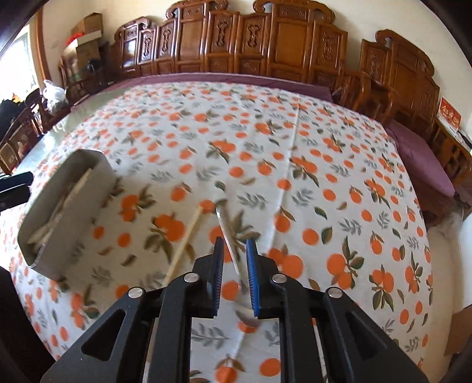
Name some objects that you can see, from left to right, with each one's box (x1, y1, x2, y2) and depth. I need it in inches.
purple seat cushion: [105, 72, 333, 103]; 31.4 in
wooden chopstick: [162, 205, 203, 286]; 6.7 in
metal spoon: [216, 204, 261, 328]; 6.1 in
wooden chair: [333, 68, 371, 111]; 21.3 in

